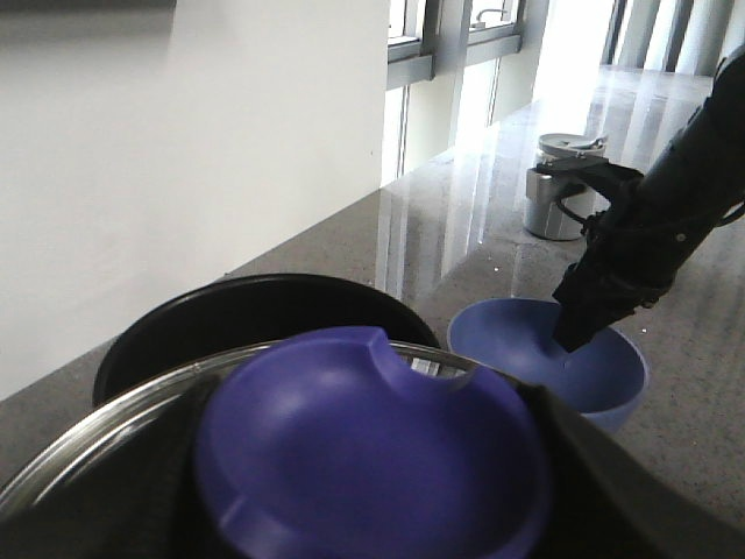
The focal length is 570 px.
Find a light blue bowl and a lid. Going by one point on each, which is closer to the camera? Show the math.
Light blue bowl: at (601, 379), depth ≈ 46.2 cm
Lid: at (334, 451), depth ≈ 9.0 cm
Compare the depths: 9.0 < 46.2
Answer: lid
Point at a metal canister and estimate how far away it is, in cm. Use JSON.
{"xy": [547, 221], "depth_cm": 75.8}
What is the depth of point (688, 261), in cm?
73.7
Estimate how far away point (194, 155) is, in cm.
55.5
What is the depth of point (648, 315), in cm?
61.9
